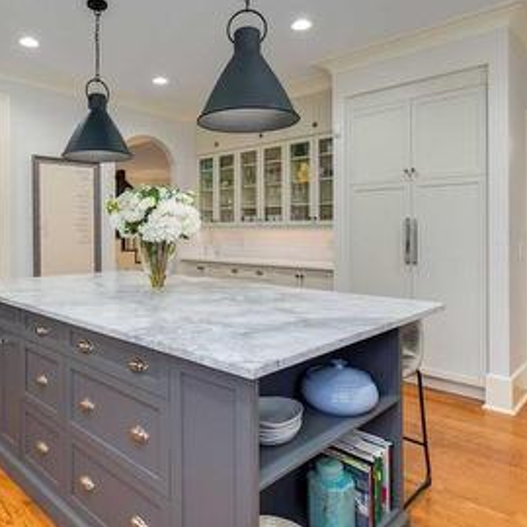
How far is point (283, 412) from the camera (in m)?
1.563
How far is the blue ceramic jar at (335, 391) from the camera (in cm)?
166.8
